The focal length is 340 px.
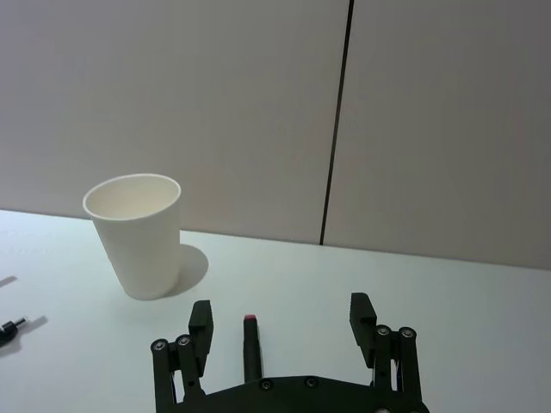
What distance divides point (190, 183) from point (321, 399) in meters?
0.35

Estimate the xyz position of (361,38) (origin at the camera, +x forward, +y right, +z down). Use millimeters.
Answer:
(311, 81, -156)

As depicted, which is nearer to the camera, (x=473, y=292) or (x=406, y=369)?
(x=406, y=369)

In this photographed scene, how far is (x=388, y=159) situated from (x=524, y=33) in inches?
6.09

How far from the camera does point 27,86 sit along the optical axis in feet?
1.26

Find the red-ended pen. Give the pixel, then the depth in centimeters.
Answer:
(251, 349), 29.8 centimeters

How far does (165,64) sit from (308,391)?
342 millimetres

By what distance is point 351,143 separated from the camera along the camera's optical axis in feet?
1.20

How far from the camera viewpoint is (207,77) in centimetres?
35.1

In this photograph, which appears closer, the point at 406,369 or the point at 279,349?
the point at 406,369

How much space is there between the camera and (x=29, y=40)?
35.6 cm

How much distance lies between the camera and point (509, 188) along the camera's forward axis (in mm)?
364

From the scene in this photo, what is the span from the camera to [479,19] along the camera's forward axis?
28.9cm

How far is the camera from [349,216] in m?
0.41

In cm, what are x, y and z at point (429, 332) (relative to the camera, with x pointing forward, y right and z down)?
(33.7, 15.5, 12.6)

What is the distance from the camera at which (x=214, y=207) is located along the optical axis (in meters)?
0.43

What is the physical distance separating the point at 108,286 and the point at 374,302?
295 millimetres

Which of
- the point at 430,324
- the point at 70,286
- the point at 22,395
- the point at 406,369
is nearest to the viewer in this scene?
the point at 406,369
